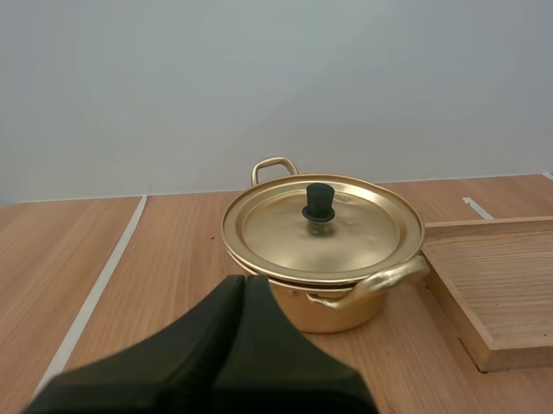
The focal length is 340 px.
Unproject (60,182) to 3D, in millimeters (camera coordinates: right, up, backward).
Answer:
(-309, 33, -462)

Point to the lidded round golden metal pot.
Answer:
(341, 312)

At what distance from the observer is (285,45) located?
399 millimetres

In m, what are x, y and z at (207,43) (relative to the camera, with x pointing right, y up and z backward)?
(-0.087, 0.190, -0.390)

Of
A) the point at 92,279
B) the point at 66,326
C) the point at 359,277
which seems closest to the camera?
the point at 359,277

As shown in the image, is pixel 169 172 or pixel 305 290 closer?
pixel 305 290

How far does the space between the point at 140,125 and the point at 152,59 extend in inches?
3.36

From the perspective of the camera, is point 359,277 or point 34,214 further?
point 34,214

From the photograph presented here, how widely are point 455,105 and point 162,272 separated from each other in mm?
429

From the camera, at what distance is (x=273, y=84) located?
42.2 cm

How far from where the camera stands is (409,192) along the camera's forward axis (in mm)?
480

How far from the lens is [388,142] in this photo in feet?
1.56

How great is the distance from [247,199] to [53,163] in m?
0.31

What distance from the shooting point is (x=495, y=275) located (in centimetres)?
31.4

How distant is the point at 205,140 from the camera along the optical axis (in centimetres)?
45.1

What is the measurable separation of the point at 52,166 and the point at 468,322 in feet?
1.69

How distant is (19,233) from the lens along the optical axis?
0.41m

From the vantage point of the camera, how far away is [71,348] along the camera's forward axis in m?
0.27
